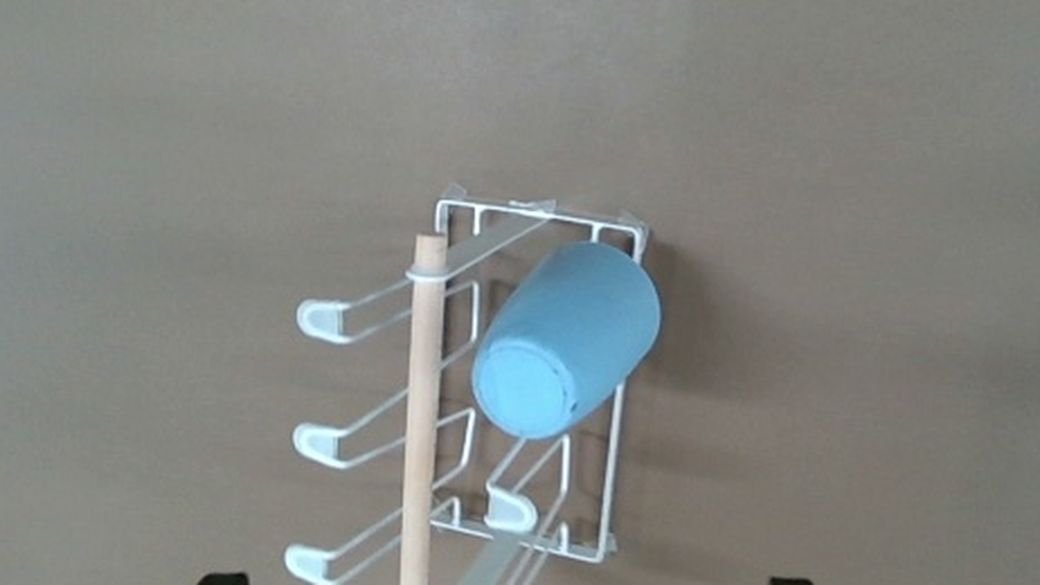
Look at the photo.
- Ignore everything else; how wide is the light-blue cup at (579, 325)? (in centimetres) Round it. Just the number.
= 7
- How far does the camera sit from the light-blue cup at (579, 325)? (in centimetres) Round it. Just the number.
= 41
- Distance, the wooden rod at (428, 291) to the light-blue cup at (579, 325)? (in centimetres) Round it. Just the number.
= 7
